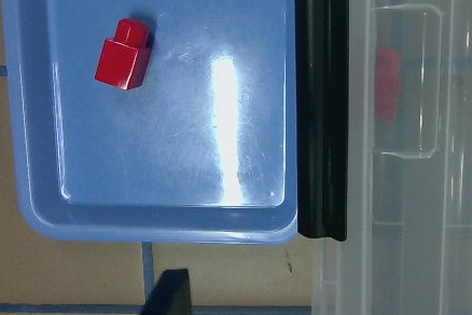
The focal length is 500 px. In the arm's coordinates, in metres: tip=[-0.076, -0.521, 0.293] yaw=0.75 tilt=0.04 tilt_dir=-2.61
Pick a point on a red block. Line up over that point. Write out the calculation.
Red block: at (124, 57)
Going straight down, the gripper lands at: (332, 181)
Gap right in the picture ≈ -0.170 m
Gap up in the picture ≈ 0.067 m
Picture right, in the arm's axes = (cos(yaw), sin(yaw)) = (cos(0.75), sin(0.75)) = (0.732, 0.682)
Picture up, in the arm's axes = (-sin(yaw), cos(yaw)) = (-0.682, 0.732)
Move = gap right × picture right + gap up × picture up = -0.170 × (0.732, 0.682) + 0.067 × (-0.682, 0.732) = (-0.170, -0.067) m
Goal = tip + move = (-0.076, -0.521) + (-0.170, -0.067) = (-0.246, -0.588) m
Length of the move = √((-0.170)² + (-0.067)²) = 0.183 m
Lined up already (within 0.02 m)? 0.183 ≥ 0.02, so no
